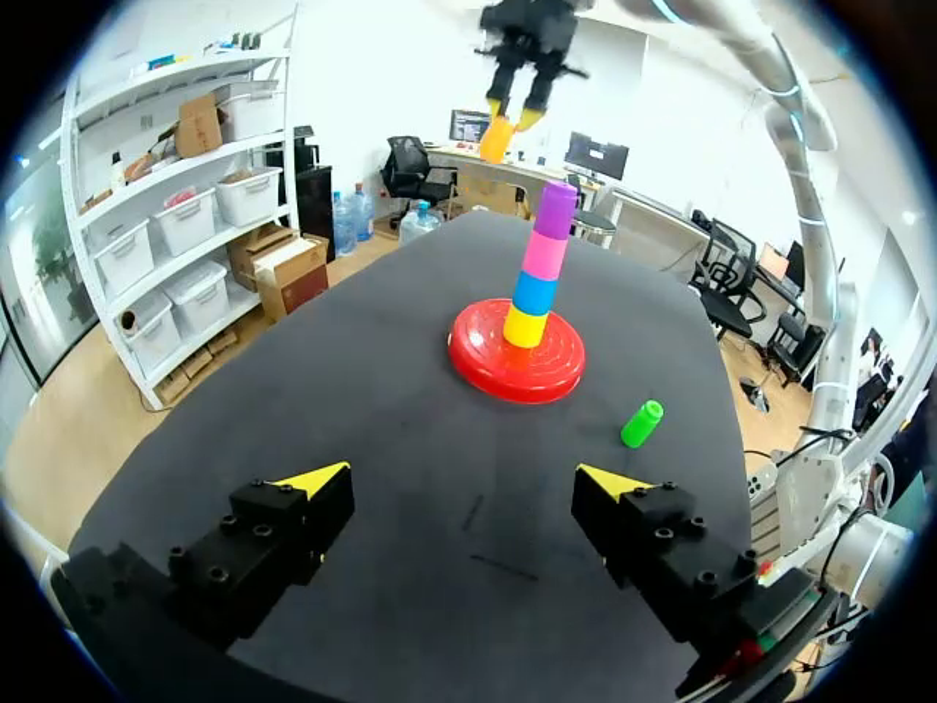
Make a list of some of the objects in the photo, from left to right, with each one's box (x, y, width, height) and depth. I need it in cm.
- white plastic bin: [215, 167, 68, 59], 100.7 cm
- cardboard box: [227, 223, 69, 68], 123.9 cm
- cardboard box: [255, 234, 73, 87], 130.1 cm
- black office chair: [381, 136, 76, 92], 220.5 cm
- red round plate: [448, 299, 138, 105], 34.9 cm
- black office chair: [567, 174, 49, 63], 158.7 cm
- green plastic cup: [621, 400, 44, 48], 27.9 cm
- black office chair: [690, 220, 77, 120], 173.7 cm

